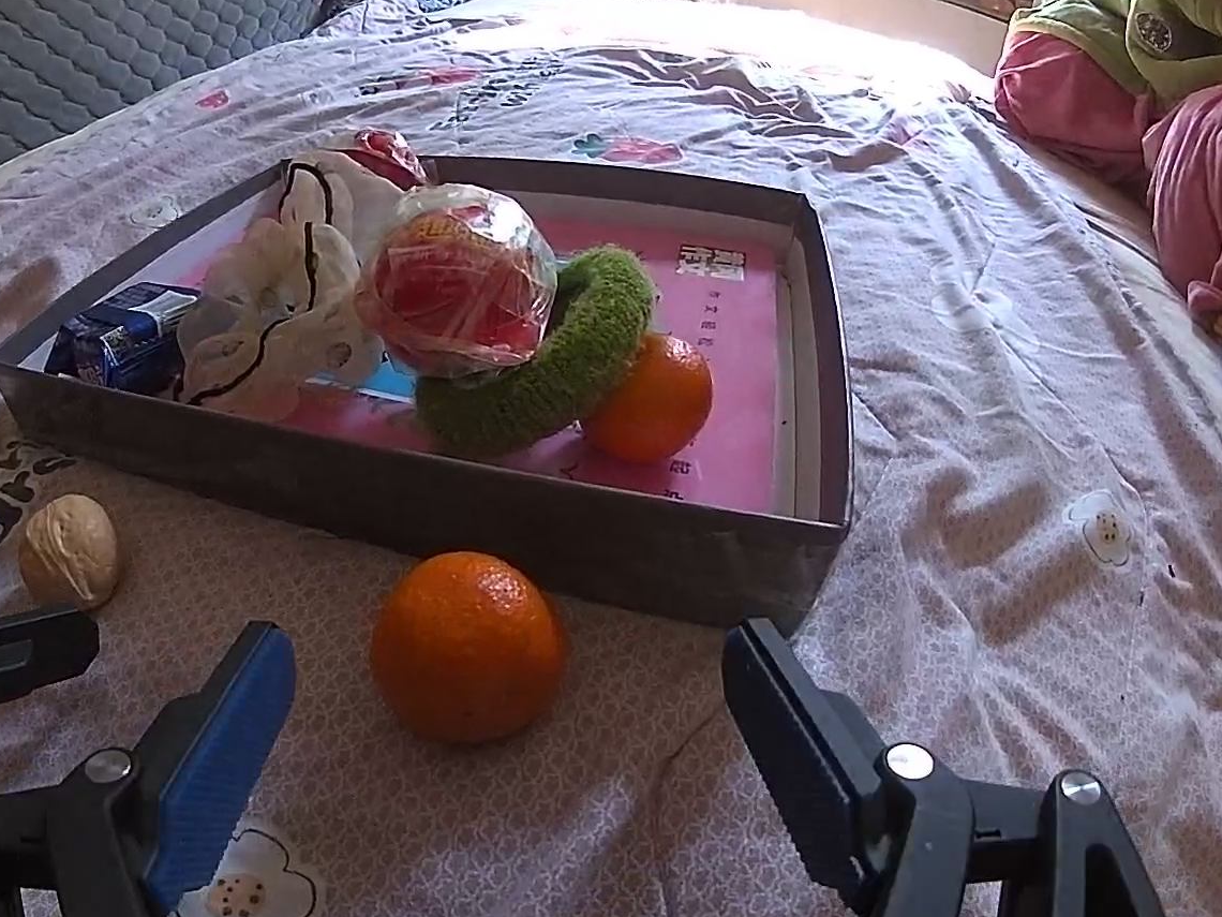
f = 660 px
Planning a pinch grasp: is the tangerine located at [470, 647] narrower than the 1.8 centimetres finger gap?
no
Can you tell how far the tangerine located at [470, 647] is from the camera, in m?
0.115 metres from the camera.
